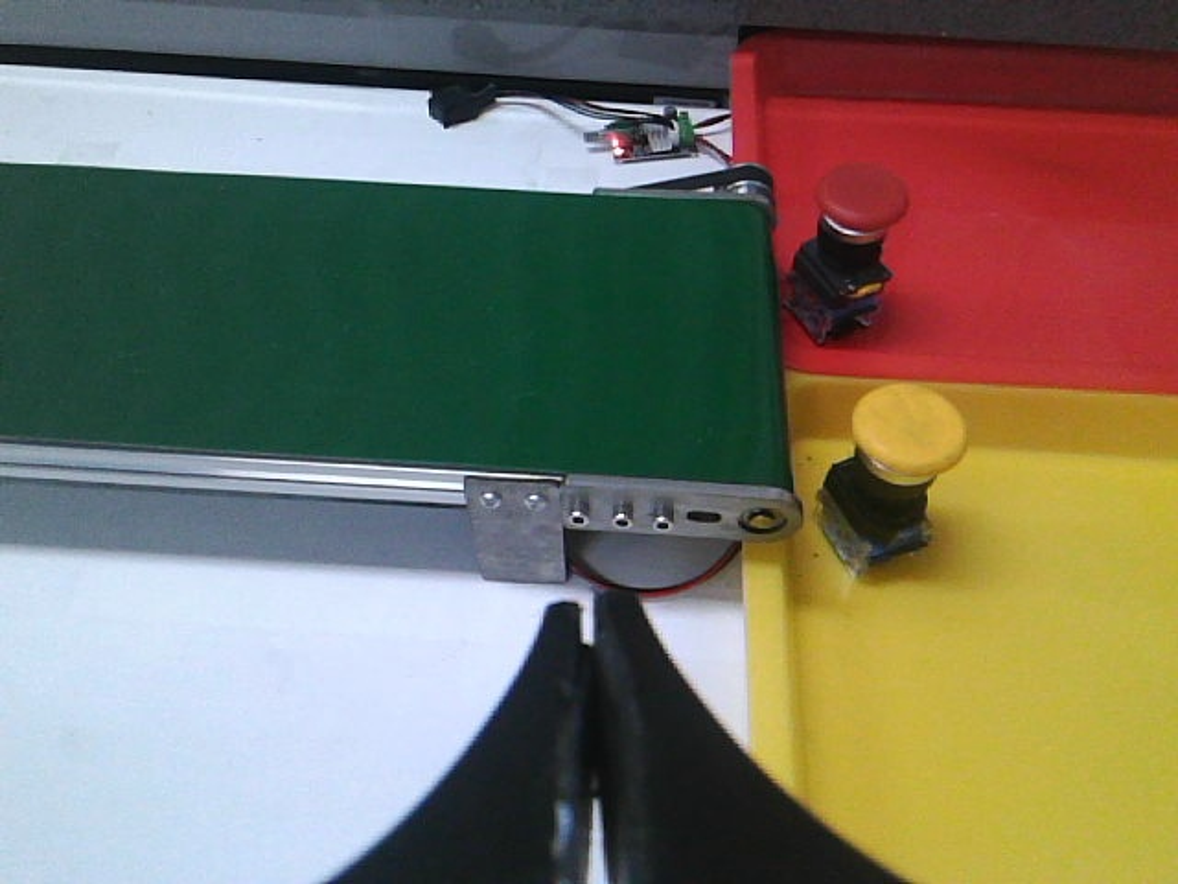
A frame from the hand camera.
the red button @ [860, 194] width across (m)	0.035
the yellow tray @ [967, 700] vs the red button @ [860, 194] farther	red button
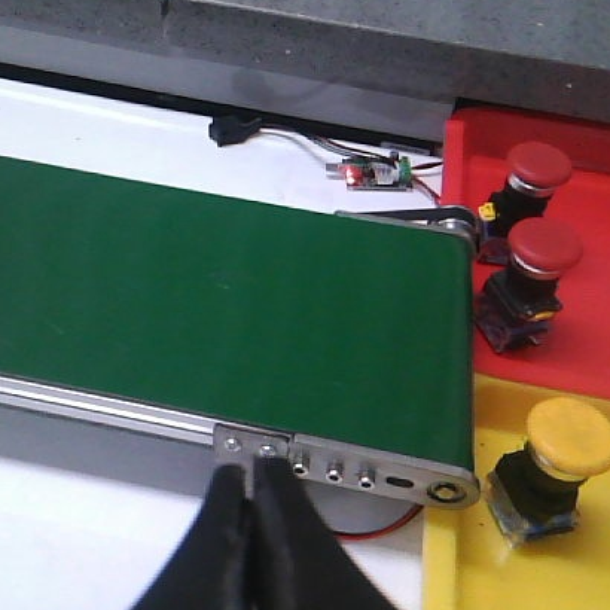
the red button @ [539, 164] vs the yellow tray farther	red button
